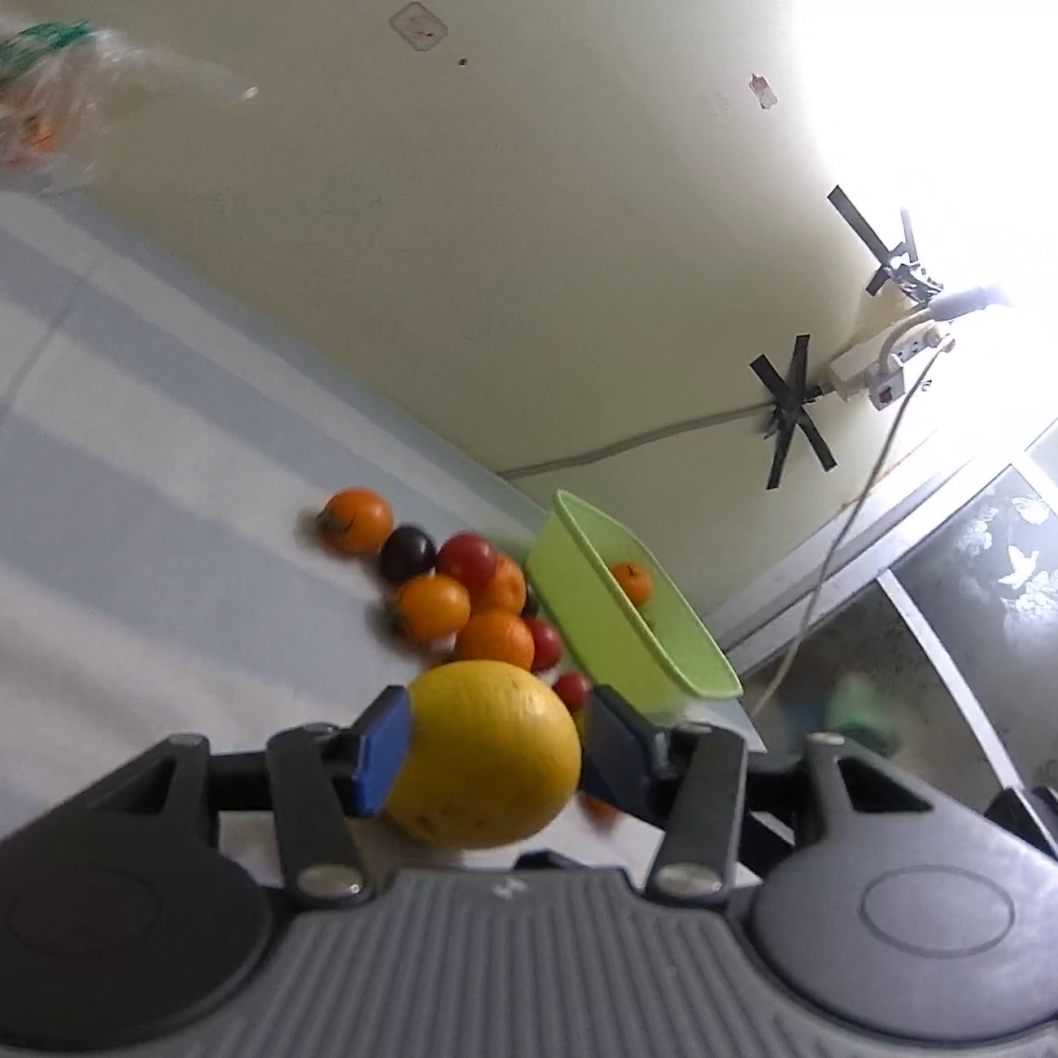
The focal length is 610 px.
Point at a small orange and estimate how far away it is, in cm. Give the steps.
Position in the image: (496, 633)
Edges: (459, 631), (534, 643)
Span in pixels = √((534 - 459)² + (643 - 631)²) = 76 px
Real span ≈ 3.2 cm
Distance from the camera = focal length · real span / span in pixels = 610 · 3.2 / 76 = 25.7 cm
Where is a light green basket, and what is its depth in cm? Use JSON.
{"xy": [667, 662], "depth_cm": 33.0}
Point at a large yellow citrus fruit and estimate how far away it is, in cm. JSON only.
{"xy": [491, 766], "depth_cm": 14.6}
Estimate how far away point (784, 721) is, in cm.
75.6
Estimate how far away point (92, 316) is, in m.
0.21
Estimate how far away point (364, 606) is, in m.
0.24
